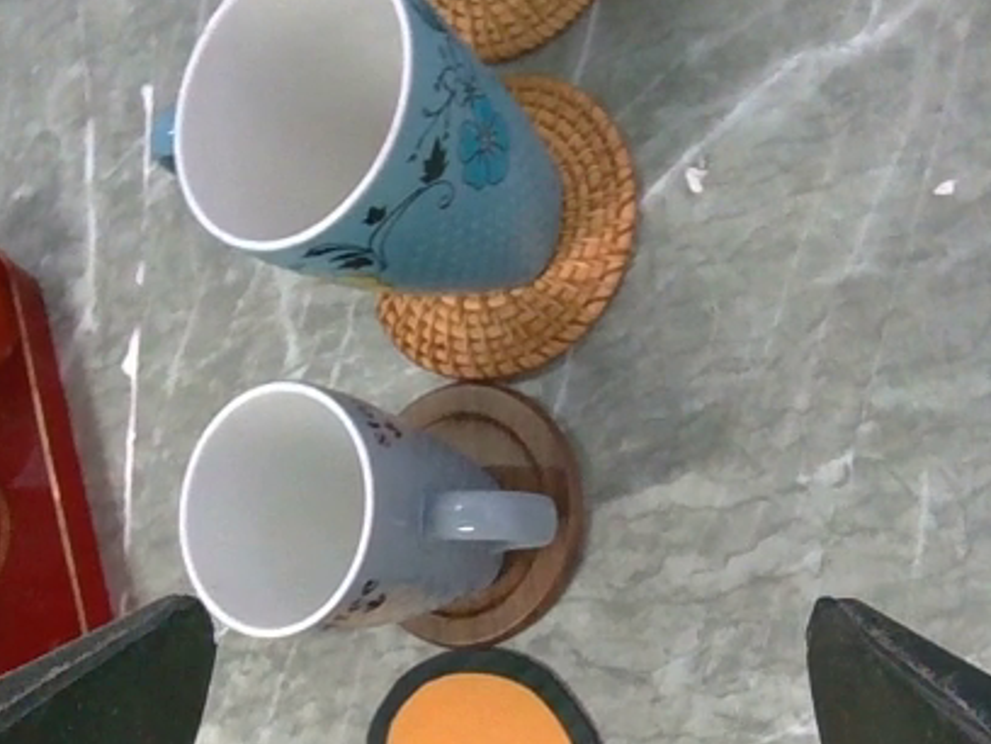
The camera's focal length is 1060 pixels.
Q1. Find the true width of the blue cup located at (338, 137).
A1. 2.8in.

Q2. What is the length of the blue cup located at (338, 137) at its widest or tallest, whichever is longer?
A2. 4.5in.

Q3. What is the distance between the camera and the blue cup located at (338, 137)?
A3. 12.5in.

